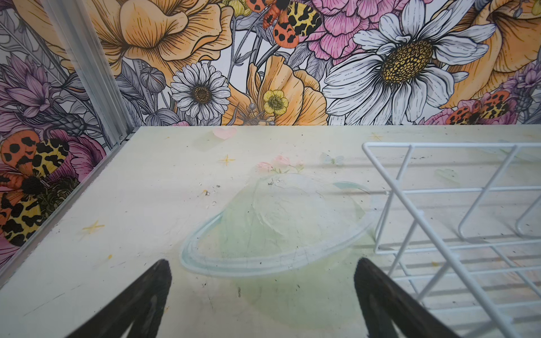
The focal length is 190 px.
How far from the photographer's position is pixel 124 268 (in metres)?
0.199

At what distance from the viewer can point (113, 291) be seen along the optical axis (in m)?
0.183

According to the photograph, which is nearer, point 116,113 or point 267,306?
point 267,306

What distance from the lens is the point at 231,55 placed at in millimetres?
385

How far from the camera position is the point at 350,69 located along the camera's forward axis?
0.412 m

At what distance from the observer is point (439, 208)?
0.891ft

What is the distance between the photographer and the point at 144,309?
7.8 centimetres

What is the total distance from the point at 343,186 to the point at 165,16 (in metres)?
0.417

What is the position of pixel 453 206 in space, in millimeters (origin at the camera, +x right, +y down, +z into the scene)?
(276, 59, 276)

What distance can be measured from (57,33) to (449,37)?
721 millimetres

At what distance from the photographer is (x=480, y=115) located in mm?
499

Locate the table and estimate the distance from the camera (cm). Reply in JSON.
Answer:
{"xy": [117, 204], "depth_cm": 26.1}

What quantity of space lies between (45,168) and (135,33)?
0.858ft

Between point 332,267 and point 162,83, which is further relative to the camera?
point 162,83

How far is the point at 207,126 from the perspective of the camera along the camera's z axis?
47.1 centimetres

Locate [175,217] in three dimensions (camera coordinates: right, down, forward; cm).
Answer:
(-11.5, 6.7, 24.8)

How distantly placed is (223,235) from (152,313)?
15.0 cm

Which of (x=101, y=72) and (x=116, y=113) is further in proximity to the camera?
(x=116, y=113)
